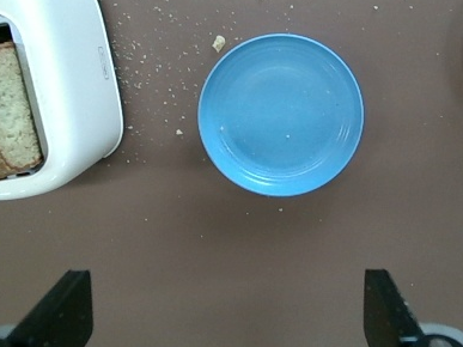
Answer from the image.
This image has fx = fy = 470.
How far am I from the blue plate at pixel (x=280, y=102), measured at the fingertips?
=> roughly 16.4 in
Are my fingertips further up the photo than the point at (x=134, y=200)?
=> no
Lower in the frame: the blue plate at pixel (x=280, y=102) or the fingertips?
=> the fingertips
